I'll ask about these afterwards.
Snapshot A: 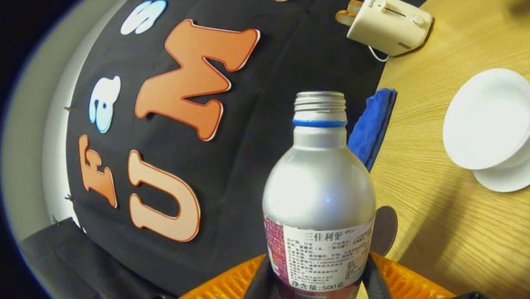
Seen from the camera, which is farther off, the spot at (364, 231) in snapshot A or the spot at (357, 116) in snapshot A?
The spot at (357, 116) in snapshot A.
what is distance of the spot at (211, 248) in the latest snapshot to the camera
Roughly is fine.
About 588 mm.
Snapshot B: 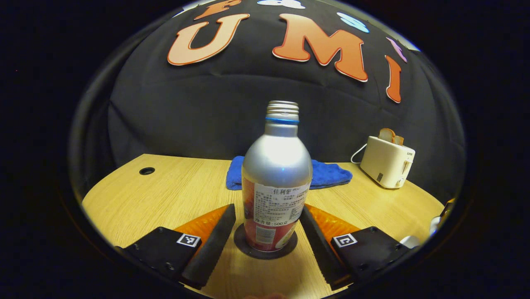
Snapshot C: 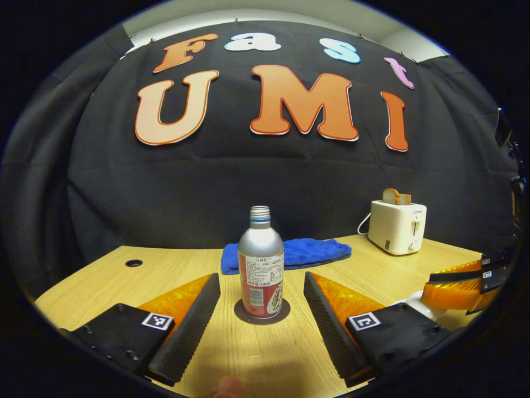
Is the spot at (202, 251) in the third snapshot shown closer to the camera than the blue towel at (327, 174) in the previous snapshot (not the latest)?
Nope.
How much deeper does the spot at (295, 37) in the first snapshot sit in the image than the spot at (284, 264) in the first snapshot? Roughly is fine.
About 412 mm.
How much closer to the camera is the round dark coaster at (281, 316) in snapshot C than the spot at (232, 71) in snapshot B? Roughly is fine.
106 mm.
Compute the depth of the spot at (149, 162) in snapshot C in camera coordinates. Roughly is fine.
About 451 mm.
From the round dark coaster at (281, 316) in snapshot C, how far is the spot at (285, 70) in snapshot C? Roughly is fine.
About 743 mm.
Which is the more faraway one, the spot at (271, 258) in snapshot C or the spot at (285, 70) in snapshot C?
The spot at (285, 70) in snapshot C.
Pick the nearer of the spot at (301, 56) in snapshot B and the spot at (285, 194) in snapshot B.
The spot at (285, 194) in snapshot B.
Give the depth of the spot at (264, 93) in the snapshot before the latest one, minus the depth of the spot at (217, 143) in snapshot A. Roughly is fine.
-194 mm.
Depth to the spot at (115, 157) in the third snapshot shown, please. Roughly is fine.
About 427 mm.
